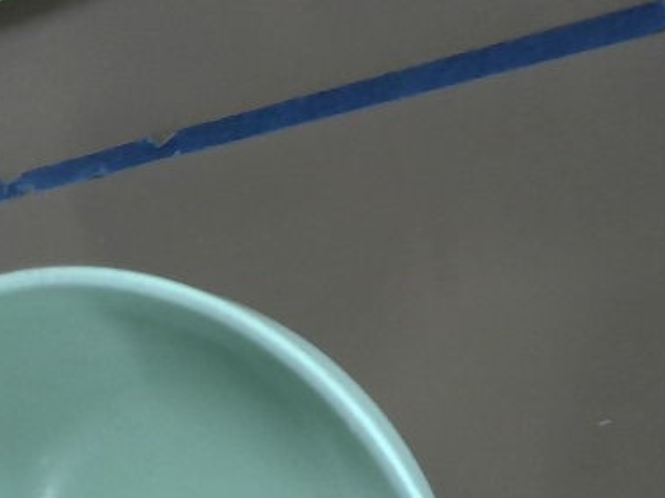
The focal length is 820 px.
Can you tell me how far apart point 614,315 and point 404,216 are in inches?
3.10

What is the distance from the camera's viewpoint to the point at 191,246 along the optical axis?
33.0 centimetres

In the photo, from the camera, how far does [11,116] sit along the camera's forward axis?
0.360 meters

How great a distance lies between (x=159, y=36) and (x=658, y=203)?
0.198 meters

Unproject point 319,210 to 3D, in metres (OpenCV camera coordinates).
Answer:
(-0.005, -0.014, 0.305)

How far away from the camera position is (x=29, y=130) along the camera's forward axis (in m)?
0.357

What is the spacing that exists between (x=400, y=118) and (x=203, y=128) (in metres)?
0.082

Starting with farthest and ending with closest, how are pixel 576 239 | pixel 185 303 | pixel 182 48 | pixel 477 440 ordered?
pixel 182 48 → pixel 477 440 → pixel 576 239 → pixel 185 303

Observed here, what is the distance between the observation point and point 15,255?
1.208 ft

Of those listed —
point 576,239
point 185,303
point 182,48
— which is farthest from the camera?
point 182,48

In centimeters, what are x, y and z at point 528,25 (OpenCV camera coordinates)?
(6.5, -7.4, 26.4)

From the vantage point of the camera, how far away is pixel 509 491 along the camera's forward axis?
28.9 cm

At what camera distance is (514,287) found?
0.278 metres

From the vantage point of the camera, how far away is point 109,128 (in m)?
0.339

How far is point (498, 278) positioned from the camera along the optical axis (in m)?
0.280

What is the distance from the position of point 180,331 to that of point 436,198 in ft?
0.402

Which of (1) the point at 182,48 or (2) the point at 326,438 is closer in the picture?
(2) the point at 326,438

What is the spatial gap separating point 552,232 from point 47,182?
0.698 feet

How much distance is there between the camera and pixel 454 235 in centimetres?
28.5

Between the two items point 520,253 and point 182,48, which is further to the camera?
point 182,48

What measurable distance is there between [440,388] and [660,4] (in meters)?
0.149

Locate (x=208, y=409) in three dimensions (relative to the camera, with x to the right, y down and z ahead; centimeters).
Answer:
(-2.9, 3.7, 19.8)

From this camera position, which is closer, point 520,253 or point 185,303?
point 185,303
